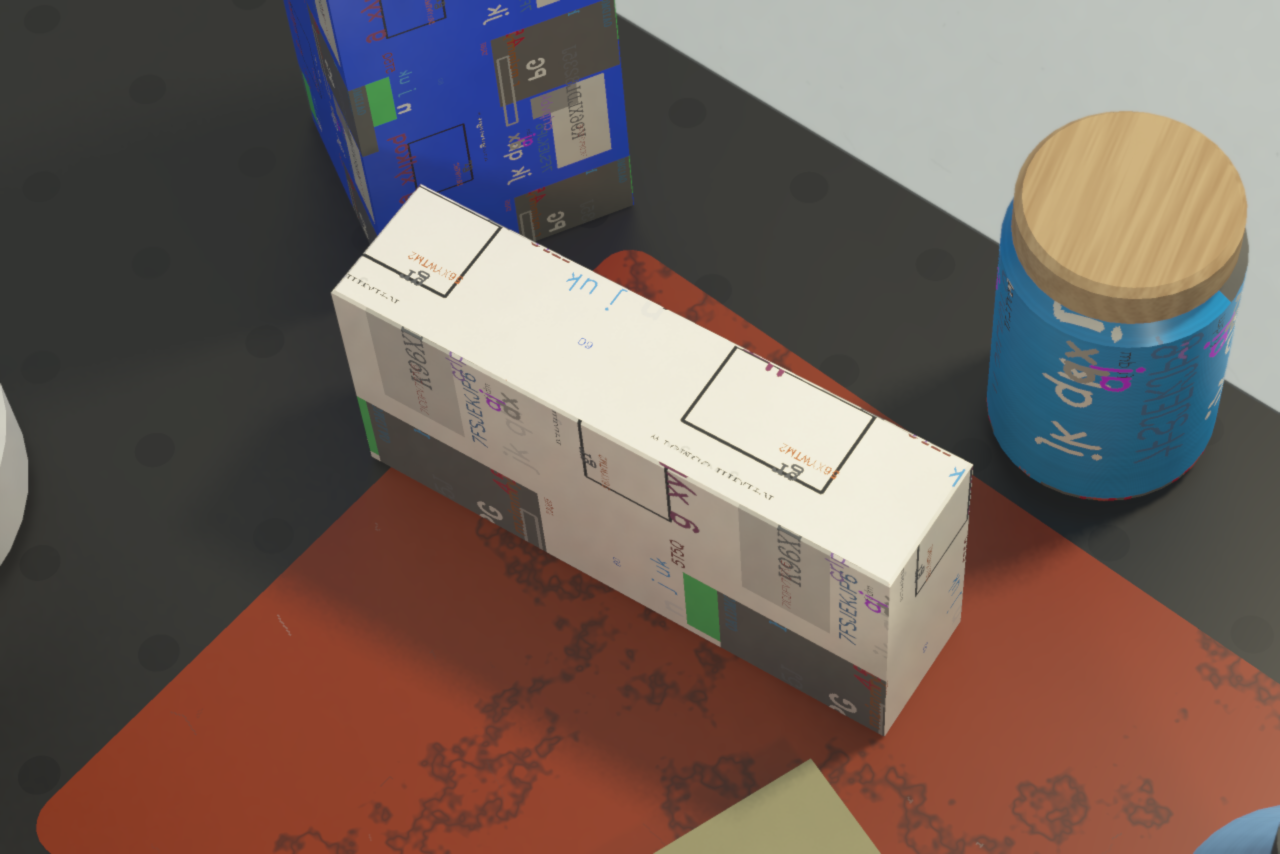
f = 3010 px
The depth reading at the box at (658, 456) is 74.2 centimetres.
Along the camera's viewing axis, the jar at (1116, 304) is 74.2 centimetres out.
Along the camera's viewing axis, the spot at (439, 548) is 82.7 centimetres out.
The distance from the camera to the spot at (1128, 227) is 74.8 centimetres.
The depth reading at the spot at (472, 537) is 82.9 centimetres.
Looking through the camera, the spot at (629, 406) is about 75.0 centimetres away.
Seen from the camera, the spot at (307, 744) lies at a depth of 79.8 centimetres.
